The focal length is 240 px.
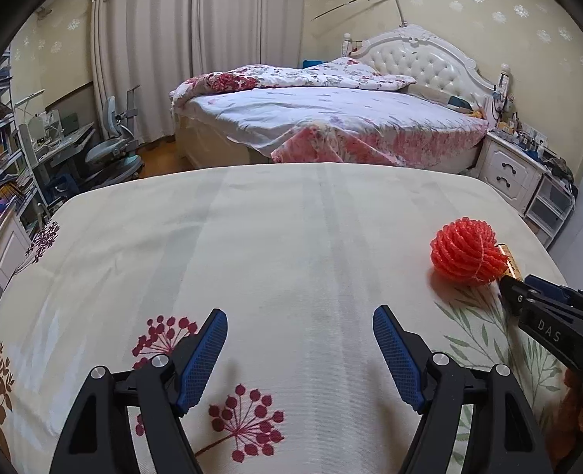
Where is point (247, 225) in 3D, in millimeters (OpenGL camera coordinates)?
(-40, 11, -215)

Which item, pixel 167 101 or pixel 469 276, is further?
pixel 167 101

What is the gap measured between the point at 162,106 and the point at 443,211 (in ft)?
9.050

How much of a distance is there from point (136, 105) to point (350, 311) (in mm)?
2762

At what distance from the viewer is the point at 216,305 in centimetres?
15.3

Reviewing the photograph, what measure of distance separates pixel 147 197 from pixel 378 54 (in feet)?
8.887

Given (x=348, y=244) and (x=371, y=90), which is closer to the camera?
(x=348, y=244)

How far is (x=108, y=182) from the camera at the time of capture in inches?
59.31

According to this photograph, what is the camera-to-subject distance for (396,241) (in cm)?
20.1

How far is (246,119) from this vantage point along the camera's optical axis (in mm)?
632

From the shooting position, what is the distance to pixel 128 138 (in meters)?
1.539

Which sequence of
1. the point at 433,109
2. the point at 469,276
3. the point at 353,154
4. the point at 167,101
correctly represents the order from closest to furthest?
the point at 469,276
the point at 353,154
the point at 433,109
the point at 167,101

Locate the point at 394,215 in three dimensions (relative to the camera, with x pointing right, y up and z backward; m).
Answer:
(0.106, 0.024, -0.229)

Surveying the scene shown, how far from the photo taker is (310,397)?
10.8 cm

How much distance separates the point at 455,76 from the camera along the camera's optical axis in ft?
4.438

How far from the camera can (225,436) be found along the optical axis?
0.089 metres

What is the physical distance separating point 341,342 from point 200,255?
129 mm

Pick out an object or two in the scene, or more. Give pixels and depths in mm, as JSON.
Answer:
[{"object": "bed", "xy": [335, 118], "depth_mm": 536}, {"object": "chair", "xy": [110, 149], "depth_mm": 1397}]
